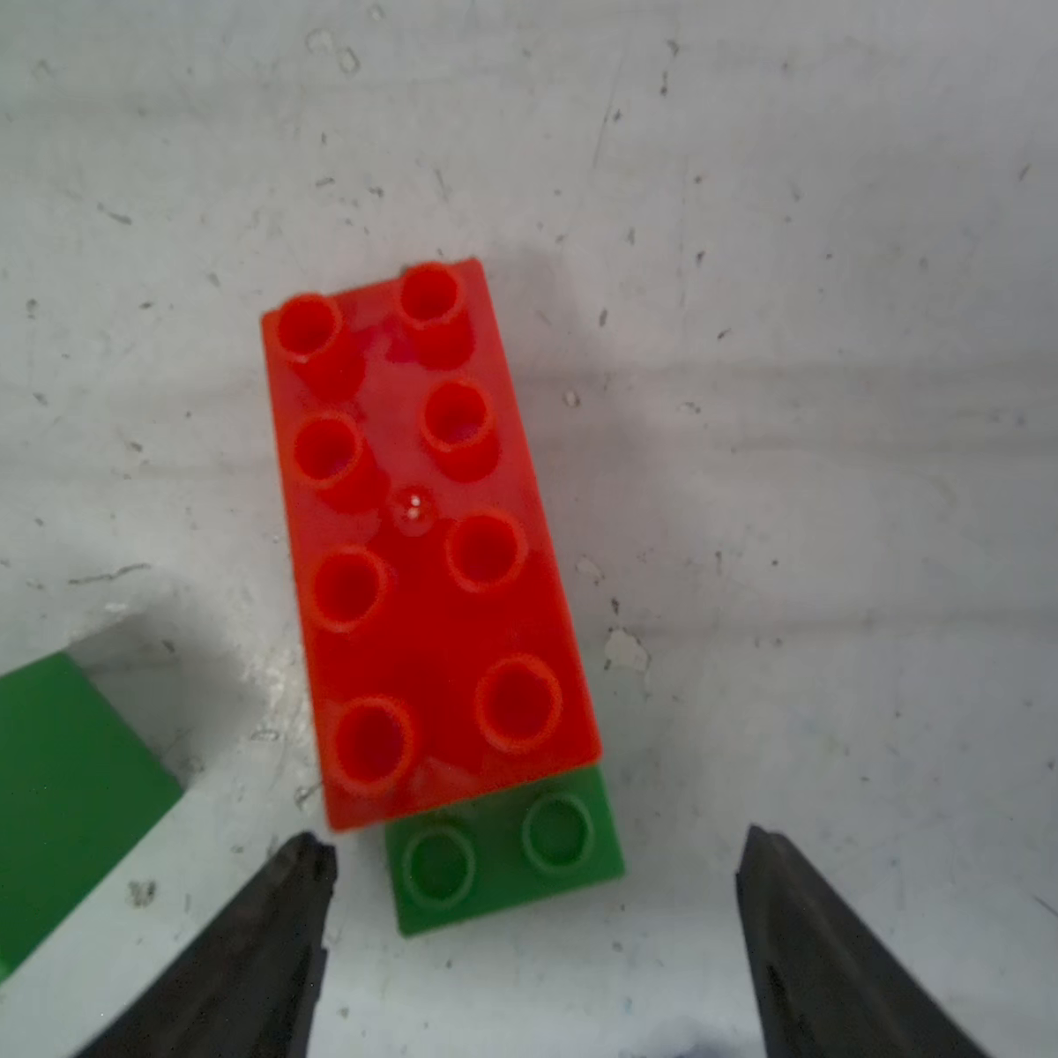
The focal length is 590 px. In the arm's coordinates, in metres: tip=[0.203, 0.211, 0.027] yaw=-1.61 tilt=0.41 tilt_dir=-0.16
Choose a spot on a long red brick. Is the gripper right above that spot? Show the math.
Long red brick: pixel (429, 541)
Spot straight below the gripper: (540, 818)
Error right in the picture ≈ -0.016 m
Error up in the picture ≈ 0.050 m
Picture right, in the arm's axes = (cos(yaw), sin(yaw)) = (cos(-1.61), sin(-1.61)) = (-0.039, -0.999)
Picture up, in the arm's axes = (-sin(yaw), cos(yaw)) = (0.999, -0.039)
Move = error right · picture right + error up · picture up = -0.016 · (-0.039, -0.999) + 0.050 · (0.999, -0.039) = (0.051, 0.014) m
Goal = tip + move = (0.203, 0.211) + (0.051, 0.014) = (0.254, 0.225) m
Length of the move = √(0.051² + 0.014²) = 0.053 m
Lined up (within 0.02 m)? 0.053 ≥ 0.02, so no
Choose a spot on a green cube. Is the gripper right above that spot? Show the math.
Green cube: pixel (507, 867)
Spot straight below the gripper: (540, 818)
Error right in the picture ≈ -0.006 m
Error up in the picture ≈ 0.009 m, ignoring height (the point only appears below the landing spot because of the viewpoint)
Picture right, in the arm's axes = (cos(yaw), sin(yaw)) = (cos(-1.61), sin(-1.61)) = (-0.039, -0.999)
Picture up, in the arm's axes = (-sin(yaw), cos(yaw)) = (0.999, -0.039)
Move = error right · picture right + error up · picture up = -0.006 · (-0.039, -0.999) + 0.009 · (0.999, -0.039) = (0.009, 0.006) m
Goal = tip + move = (0.203, 0.211) + (0.009, 0.006) = (0.212, 0.217) m
Length of the move = √(0.009² + 0.006²) = 0.011 m
Lined up (within 0.02 m)? 0.011 < 0.02, so yes
